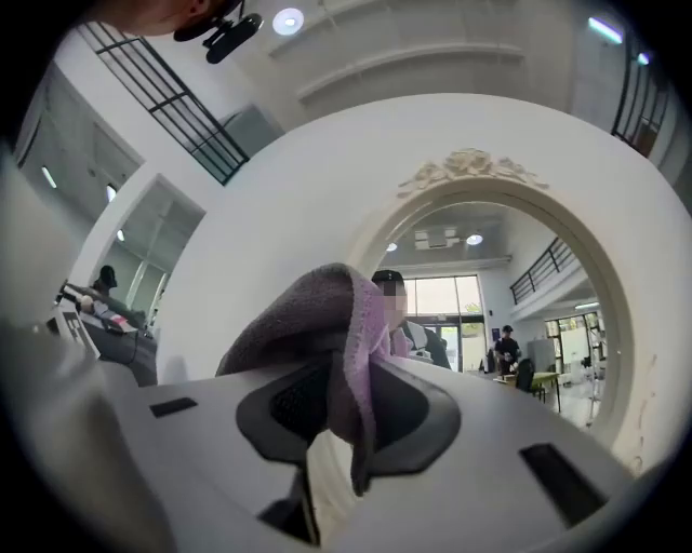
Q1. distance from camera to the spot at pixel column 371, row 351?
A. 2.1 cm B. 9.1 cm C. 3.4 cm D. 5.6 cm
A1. B

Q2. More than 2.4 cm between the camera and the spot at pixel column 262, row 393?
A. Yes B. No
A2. A

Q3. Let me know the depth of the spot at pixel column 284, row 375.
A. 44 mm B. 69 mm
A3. B

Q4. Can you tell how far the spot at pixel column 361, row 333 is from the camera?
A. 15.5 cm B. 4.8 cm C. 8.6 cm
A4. C

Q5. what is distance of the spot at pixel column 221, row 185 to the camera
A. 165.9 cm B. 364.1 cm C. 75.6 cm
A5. A

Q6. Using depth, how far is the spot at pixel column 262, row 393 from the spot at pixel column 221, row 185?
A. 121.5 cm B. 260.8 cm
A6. B

